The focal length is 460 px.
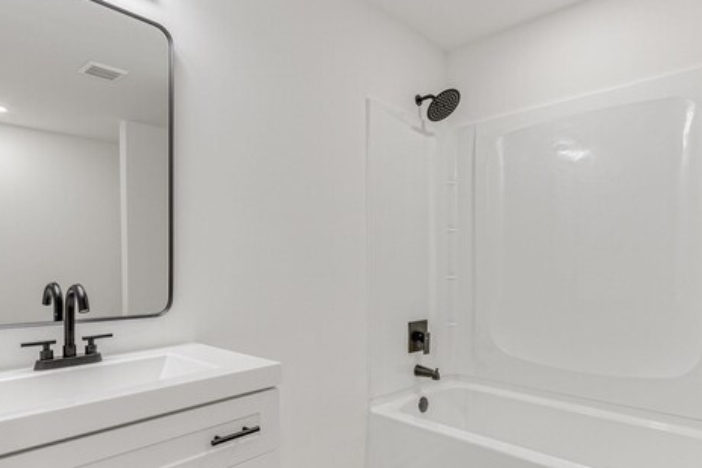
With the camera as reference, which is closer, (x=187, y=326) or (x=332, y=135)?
(x=187, y=326)

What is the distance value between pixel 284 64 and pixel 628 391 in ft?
7.28

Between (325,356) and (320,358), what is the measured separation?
31mm

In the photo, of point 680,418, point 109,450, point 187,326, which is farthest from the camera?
point 680,418

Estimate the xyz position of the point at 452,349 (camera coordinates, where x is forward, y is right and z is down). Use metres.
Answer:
(2.84, 0.64, 0.73)

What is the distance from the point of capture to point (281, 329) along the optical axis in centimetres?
196

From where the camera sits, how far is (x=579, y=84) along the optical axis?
8.08ft

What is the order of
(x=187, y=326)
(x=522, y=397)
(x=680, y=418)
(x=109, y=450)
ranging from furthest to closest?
1. (x=522, y=397)
2. (x=680, y=418)
3. (x=187, y=326)
4. (x=109, y=450)

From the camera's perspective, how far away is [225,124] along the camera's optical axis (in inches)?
71.9

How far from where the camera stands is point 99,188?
149 cm

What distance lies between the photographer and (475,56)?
9.53 ft

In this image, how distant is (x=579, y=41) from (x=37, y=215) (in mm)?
2566

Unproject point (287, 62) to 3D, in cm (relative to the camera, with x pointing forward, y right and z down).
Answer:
(208, -28, -74)

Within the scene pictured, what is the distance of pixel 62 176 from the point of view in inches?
56.4

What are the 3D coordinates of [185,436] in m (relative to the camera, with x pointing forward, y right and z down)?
(1.09, -0.40, 0.50)

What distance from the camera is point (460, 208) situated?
9.44ft

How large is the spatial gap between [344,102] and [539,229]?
1248 millimetres

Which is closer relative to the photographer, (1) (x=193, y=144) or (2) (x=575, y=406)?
(1) (x=193, y=144)

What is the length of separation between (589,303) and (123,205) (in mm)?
2169

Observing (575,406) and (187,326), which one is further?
(575,406)

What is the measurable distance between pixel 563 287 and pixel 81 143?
7.42 feet

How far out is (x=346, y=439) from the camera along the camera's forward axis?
2.24 m

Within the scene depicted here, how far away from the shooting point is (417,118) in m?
2.82
